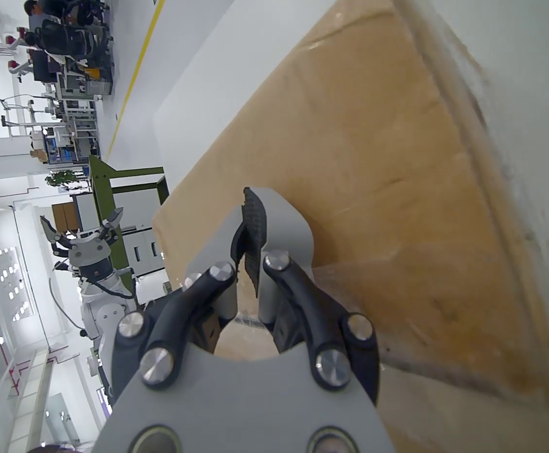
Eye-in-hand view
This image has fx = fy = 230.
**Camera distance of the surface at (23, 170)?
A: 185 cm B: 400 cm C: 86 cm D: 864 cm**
B

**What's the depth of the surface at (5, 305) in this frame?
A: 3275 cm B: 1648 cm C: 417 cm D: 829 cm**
C

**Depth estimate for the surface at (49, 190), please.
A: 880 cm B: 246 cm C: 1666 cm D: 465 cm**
D

